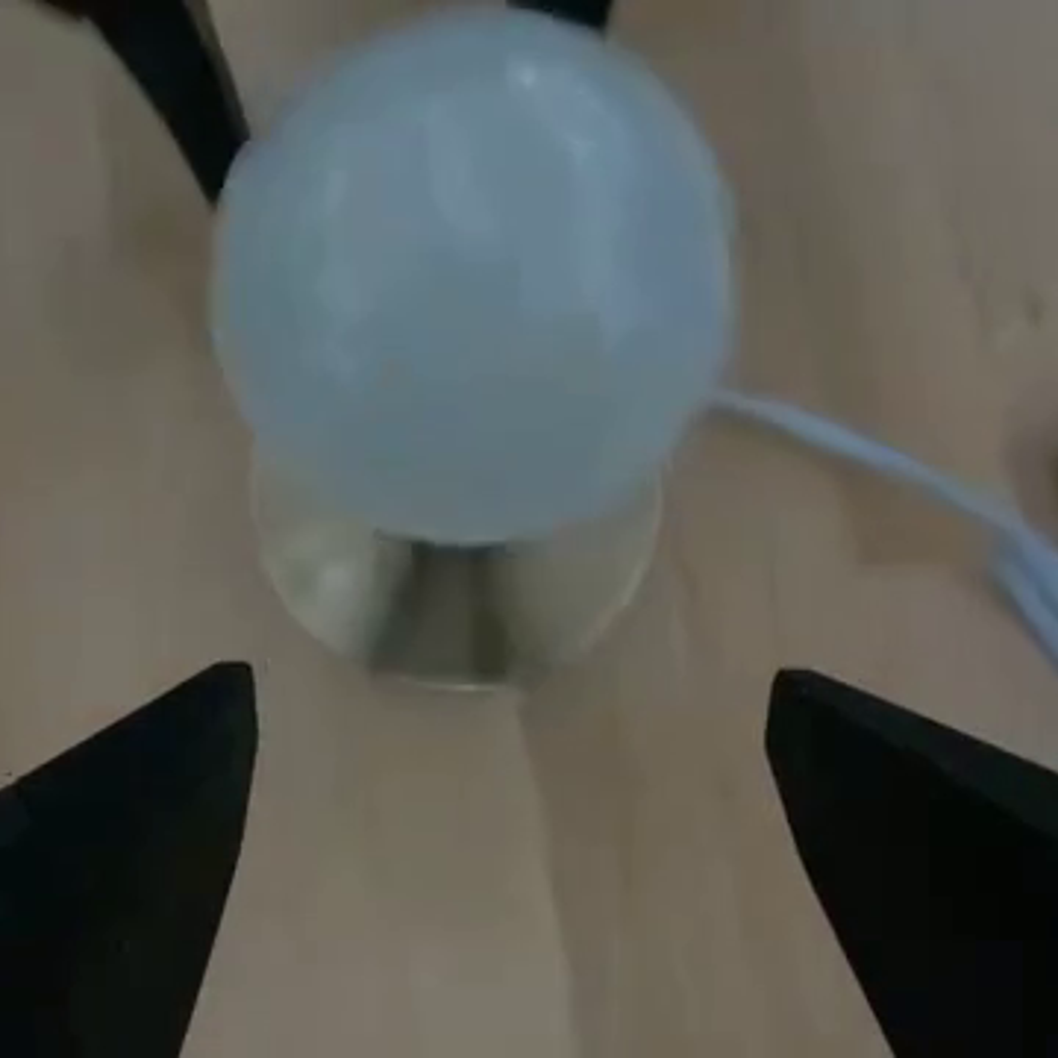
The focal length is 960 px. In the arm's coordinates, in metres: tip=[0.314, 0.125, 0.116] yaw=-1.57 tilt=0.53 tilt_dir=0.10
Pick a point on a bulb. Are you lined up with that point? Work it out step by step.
Bulb: at (474, 280)
Going straight down, the gripper lands at: (497, 694)
Gap right in the picture: about -0.004 m
Gap up in the picture: about 0.040 m
Picture right, in the arm's axes = (cos(yaw), sin(yaw)) = (cos(-1.57), sin(-1.57)) = (0.001, -1.000)
Picture up, in the arm's axes = (-sin(yaw), cos(yaw)) = (1.000, 0.001)
Move = gap right * picture right + gap up * picture up = -0.004 * (0.001, -1.000) + 0.040 * (1.000, 0.001) = (0.040, 0.004) m
New position = tip + move = (0.314, 0.125) + (0.040, 0.004) = (0.354, 0.129) m
Distance to move = sqrt(0.040^2 + 0.004^2) = 0.040 m
Lined up (within 0.02 m)? 0.040 >= 0.02, so no
